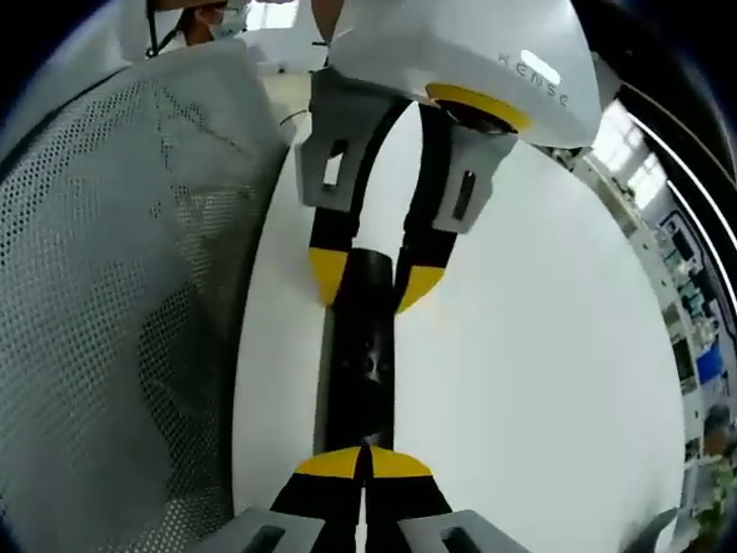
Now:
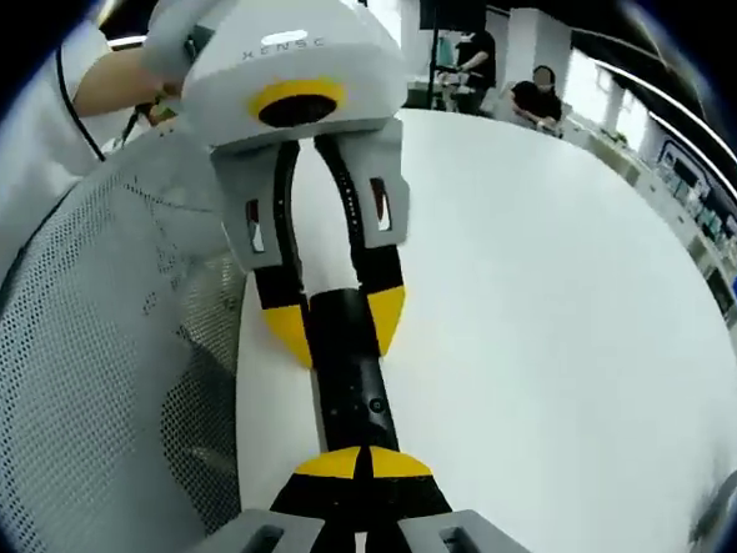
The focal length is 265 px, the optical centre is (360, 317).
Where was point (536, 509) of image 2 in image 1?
[507, 486]
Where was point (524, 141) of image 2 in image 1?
[540, 165]
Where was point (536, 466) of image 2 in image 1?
[511, 446]
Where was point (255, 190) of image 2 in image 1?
[349, 132]
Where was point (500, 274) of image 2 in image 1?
[504, 274]
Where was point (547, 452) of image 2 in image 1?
[521, 436]
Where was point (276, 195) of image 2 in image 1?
moved
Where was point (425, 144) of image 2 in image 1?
hidden
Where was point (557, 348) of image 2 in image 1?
[539, 351]
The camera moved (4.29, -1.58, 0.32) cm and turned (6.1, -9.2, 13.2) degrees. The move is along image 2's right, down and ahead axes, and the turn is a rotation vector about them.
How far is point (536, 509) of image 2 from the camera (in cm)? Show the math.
In image 1: (507, 486)
Lens distortion: too large to triangulate
Estimated depth ≈ 10.5 cm
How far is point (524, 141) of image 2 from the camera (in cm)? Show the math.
In image 1: (540, 165)
Lens distortion: too large to triangulate
Estimated depth ≈ 47.1 cm
